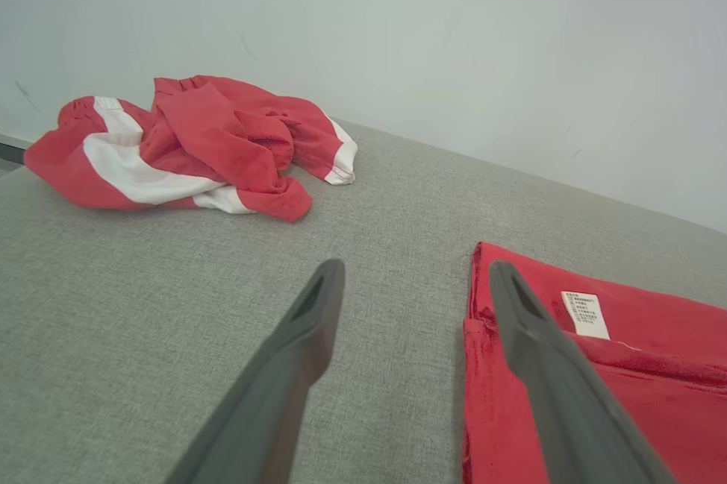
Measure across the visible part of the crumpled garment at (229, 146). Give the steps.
True size ≈ 22.1 cm
Edges: (43, 135), (354, 155)
Size in the image = √((354 - 43)² + (155 - 135)²) = 312 px
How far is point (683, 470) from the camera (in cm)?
17.1
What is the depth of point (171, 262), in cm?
20.8
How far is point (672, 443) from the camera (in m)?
0.19
